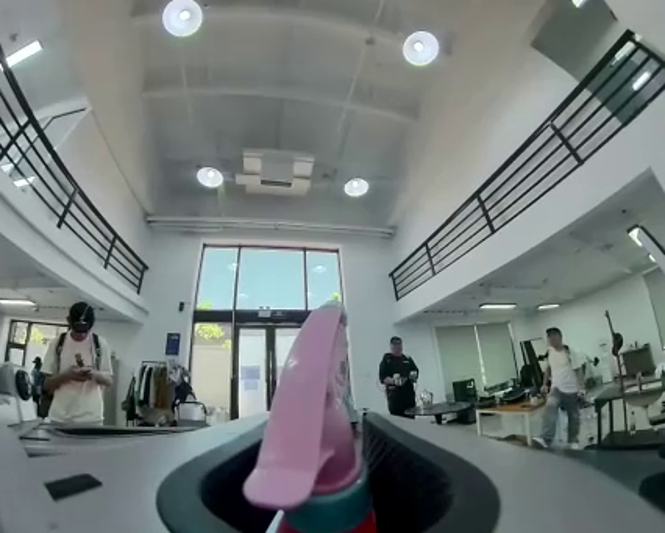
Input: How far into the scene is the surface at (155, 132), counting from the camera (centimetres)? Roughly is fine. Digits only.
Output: 379
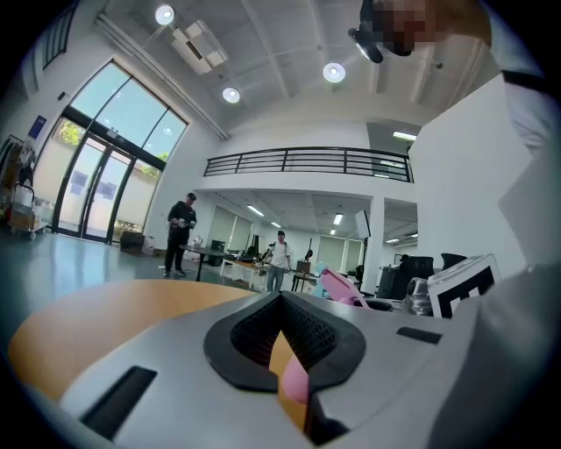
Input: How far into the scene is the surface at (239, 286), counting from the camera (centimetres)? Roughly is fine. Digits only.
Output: 288
